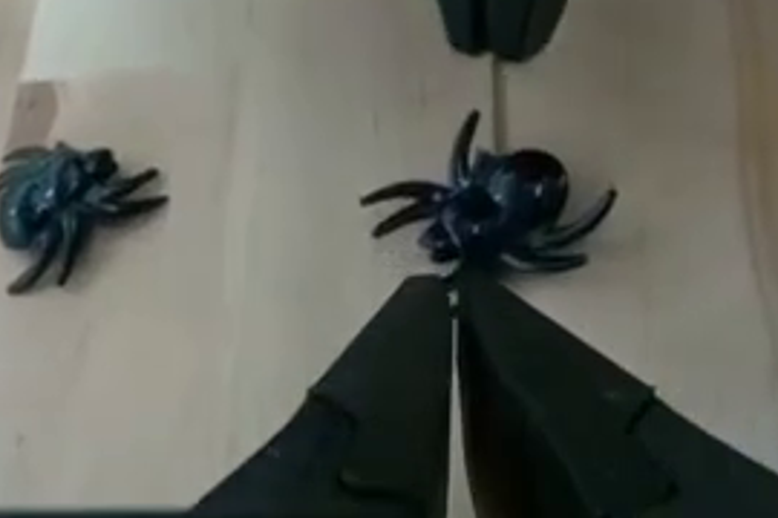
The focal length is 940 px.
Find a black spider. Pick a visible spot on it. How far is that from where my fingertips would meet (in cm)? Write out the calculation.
Where the fingertips would meet: pixel (455, 318), depth: about 11.0 cm
Black spider: pixel (56, 191), depth: about 15.0 cm
Forward = object depth - fingertip depth = 15.0 - 11.0 = 4.0 cm
Right of the fingertips: about -6.0 cm
Down from the fingertips: about -1.3 cm
Straight-line distance = sqrt(forward^2 + right^2 + down^2) = sqrt(4.0^2 + (-6.0)^2 + (-1.3)^2) = 7.3 cm
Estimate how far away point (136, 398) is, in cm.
13.6
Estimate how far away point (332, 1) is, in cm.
15.8
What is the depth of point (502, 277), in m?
0.130
